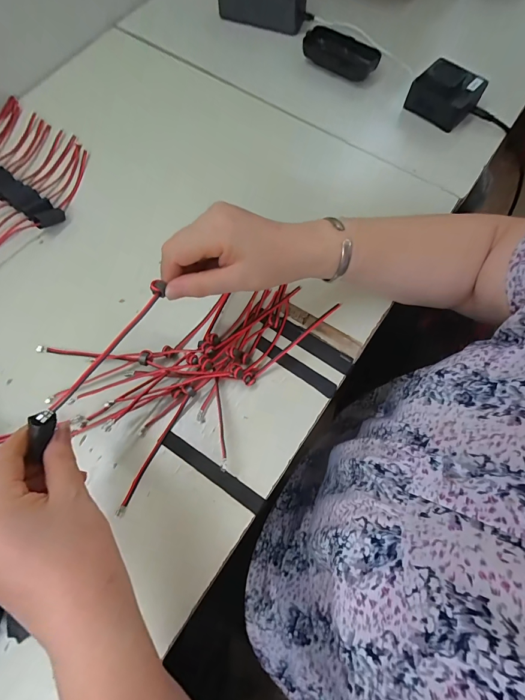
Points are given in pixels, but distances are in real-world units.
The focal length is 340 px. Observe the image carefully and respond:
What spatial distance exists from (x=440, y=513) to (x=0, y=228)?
1.728 ft

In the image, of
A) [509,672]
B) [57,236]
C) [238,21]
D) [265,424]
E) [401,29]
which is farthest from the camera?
[401,29]

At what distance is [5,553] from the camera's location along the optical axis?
0.592 feet

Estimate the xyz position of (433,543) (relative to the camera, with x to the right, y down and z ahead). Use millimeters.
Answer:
(103, 117, 202)

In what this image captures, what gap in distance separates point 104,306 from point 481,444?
380 mm

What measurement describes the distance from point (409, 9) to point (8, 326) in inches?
30.22

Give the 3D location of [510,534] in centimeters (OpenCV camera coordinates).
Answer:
(13.2, 9.8, 17.7)

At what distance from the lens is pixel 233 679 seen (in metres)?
0.834

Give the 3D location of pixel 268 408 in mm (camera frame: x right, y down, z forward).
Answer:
(7, 59, 338)

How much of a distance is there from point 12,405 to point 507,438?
42.7cm

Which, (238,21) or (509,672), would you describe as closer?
(509,672)

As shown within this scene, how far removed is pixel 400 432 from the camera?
0.917 feet

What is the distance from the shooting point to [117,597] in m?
0.195

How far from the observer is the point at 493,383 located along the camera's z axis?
0.791 ft

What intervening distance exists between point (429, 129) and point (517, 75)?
2.044 feet

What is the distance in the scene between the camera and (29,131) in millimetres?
460

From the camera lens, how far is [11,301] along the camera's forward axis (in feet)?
1.250

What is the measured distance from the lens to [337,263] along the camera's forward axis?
30.2 centimetres

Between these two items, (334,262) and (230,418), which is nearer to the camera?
(334,262)

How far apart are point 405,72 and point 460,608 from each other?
57.7 centimetres

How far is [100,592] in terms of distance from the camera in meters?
0.191

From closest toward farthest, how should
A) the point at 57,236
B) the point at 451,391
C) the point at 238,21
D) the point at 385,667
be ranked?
the point at 385,667
the point at 451,391
the point at 57,236
the point at 238,21

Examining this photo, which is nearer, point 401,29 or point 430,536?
point 430,536
